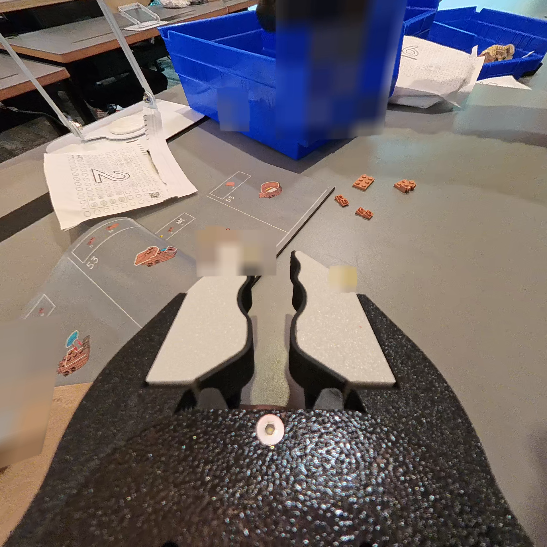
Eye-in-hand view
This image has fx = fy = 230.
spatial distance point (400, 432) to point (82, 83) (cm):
202.9
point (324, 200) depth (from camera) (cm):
26.2
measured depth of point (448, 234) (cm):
22.3
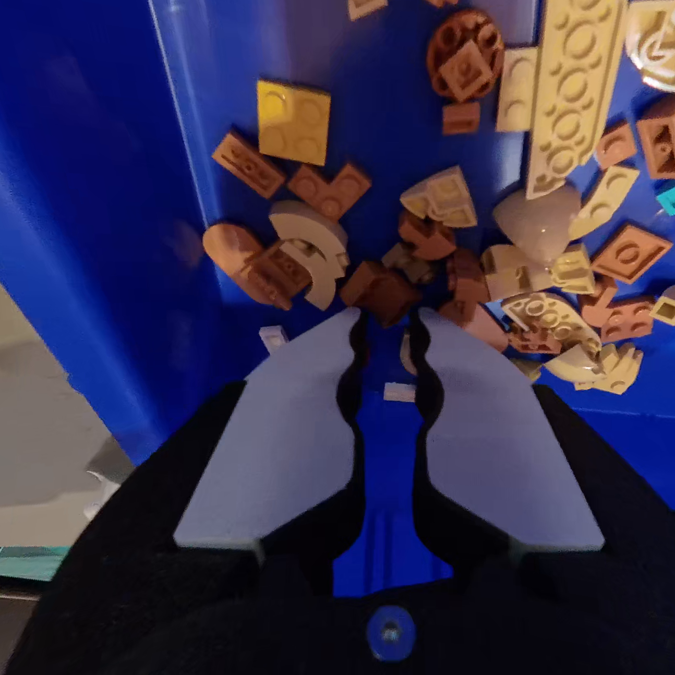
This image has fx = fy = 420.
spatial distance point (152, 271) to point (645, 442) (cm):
19.1
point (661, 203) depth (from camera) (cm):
10.0
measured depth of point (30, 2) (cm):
6.8
